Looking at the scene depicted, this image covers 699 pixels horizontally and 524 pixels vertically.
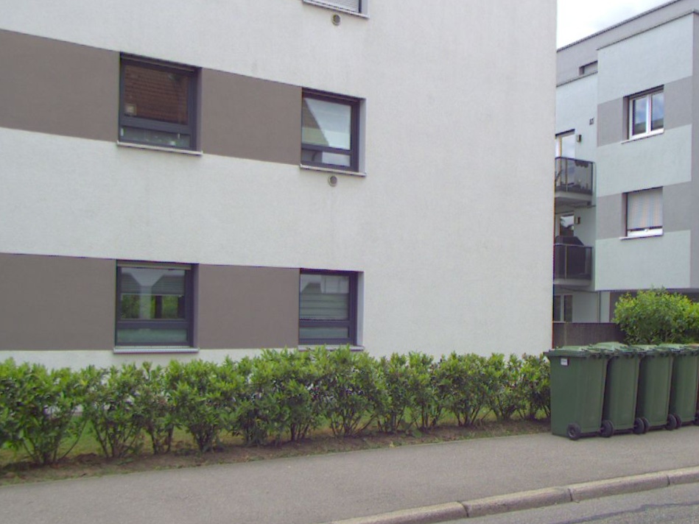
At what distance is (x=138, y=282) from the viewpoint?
1164 centimetres

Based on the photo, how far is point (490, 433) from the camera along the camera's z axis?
8279 mm

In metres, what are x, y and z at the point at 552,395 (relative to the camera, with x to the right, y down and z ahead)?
(2.47, 1.56, 8.64)

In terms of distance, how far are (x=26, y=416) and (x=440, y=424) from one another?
14.8ft

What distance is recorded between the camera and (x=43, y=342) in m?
10.6

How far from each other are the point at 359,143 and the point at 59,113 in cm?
506

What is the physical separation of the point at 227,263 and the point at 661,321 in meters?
9.57

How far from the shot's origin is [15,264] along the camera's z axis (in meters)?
10.5

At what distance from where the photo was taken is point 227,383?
718 cm

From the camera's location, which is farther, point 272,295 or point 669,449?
point 272,295

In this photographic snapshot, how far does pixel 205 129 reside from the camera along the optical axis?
1193cm

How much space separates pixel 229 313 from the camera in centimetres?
1195

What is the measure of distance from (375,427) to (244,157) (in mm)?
5617

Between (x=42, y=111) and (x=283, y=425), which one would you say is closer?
(x=283, y=425)

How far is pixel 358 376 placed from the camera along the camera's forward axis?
7915mm

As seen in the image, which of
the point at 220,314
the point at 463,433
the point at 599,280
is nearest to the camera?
the point at 463,433

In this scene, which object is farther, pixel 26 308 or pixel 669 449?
pixel 26 308

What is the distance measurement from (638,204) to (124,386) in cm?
1782

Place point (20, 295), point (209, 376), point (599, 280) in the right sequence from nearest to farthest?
1. point (209, 376)
2. point (20, 295)
3. point (599, 280)

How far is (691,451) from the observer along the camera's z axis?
7395 mm

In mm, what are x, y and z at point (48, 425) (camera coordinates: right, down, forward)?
(-2648, 1393, 6400)

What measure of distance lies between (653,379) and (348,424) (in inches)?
156

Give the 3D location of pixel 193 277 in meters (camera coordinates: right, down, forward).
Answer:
(-2.50, 0.25, 11.69)
